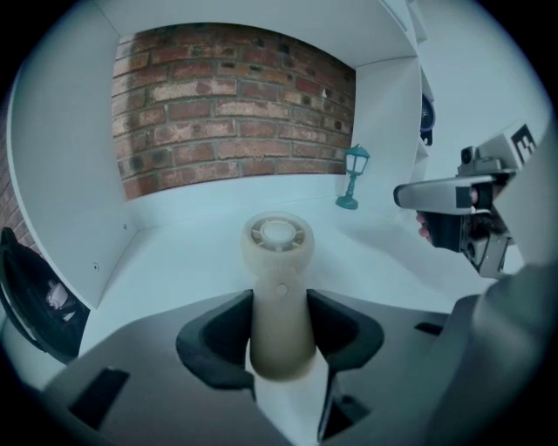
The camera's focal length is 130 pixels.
(1) What's the range from the camera to the fan near column 279, row 287?
Solution: Around 3.6 inches.
(2) What distance is the spot at pixel column 379, row 132 from the camera at?
Solution: Around 12.3 inches.
(3) Tell which is farther away: the spot at pixel column 234, row 269 or the spot at pixel column 193, row 179.
Solution: The spot at pixel column 193, row 179.
